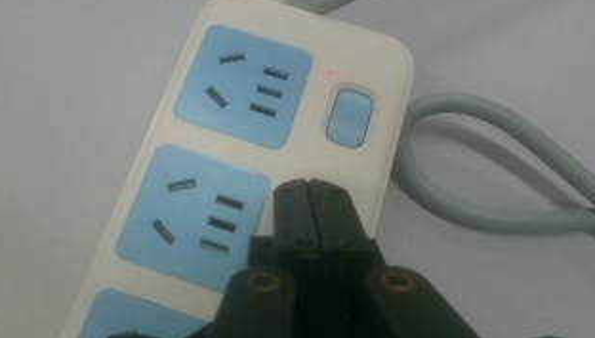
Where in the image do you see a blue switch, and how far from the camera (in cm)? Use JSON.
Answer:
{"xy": [348, 117], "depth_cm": 12.5}

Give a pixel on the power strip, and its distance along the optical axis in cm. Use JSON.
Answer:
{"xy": [248, 147], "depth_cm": 11.9}

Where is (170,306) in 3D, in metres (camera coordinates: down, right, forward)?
(0.035, -0.033, 0.103)

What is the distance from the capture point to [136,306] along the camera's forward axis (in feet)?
0.335

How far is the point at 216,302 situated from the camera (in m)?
0.105

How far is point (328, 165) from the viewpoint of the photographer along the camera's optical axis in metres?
0.120

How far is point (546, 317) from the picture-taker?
0.142 meters

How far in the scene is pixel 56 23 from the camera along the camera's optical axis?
15.7cm

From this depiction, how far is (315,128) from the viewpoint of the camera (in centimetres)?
12.3

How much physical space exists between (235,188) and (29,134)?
8.6 centimetres

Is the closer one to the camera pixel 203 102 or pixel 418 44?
pixel 203 102

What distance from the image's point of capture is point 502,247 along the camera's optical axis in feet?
0.483

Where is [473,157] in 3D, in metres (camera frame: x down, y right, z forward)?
(-0.004, 0.064, 0.156)

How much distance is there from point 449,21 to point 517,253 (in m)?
0.094

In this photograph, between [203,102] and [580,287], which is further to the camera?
[580,287]

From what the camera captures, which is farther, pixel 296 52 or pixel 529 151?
pixel 529 151

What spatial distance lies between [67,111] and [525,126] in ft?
0.525

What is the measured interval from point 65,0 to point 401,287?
0.166 meters

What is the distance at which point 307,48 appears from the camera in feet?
0.429
